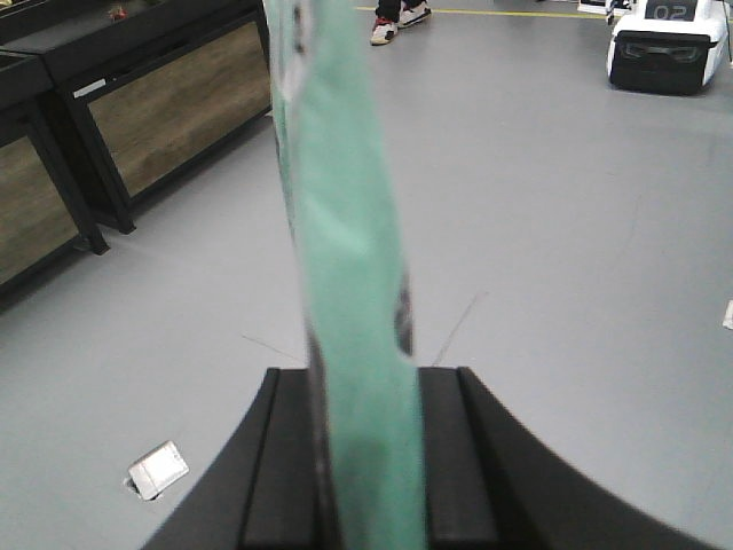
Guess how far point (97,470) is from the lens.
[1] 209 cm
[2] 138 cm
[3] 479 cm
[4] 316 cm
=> [2]
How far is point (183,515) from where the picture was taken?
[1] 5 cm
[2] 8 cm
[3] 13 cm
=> [2]
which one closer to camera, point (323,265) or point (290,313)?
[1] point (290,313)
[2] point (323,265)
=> [2]
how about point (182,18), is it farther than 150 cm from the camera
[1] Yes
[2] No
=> [1]
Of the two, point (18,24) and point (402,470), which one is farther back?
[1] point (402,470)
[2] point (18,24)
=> [2]
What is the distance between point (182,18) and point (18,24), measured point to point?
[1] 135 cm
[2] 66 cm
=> [2]
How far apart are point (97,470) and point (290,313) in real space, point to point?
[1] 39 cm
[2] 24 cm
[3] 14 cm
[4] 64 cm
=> [4]
